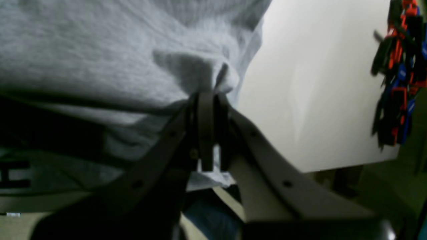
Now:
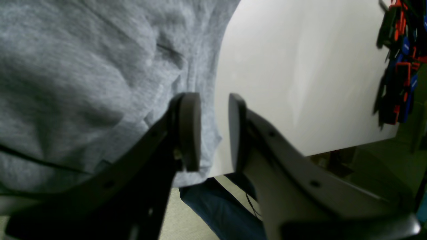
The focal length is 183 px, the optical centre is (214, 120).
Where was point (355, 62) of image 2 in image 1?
[351, 86]
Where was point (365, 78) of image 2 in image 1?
[362, 101]
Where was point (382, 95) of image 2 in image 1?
[380, 117]
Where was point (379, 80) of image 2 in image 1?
[375, 104]
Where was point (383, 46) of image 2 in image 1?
[378, 73]
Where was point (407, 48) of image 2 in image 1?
[403, 75]
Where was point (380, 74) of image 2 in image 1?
[376, 98]
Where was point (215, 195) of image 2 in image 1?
[217, 210]
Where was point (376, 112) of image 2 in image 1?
[375, 134]
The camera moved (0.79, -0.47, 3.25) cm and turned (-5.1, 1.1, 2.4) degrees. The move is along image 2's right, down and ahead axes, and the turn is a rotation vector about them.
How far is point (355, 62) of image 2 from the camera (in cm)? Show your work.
In image 1: (351, 86)
Lens distortion: small
Corrected for the turn = (351, 86) rotated by (5.1, -1.1, -2.4) degrees = (347, 64)
Disparity in x = 347 − 355 = -8 px, too small to triangulate
Depth ≈ 35.9 cm
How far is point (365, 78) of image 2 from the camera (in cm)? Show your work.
In image 1: (362, 101)
Lens distortion: small
Corrected for the turn = (362, 101) rotated by (5.1, -1.1, -2.4) degrees = (357, 79)
Disparity in x = 357 − 365 = -8 px, too small to triangulate
Depth ≈ 40.2 cm
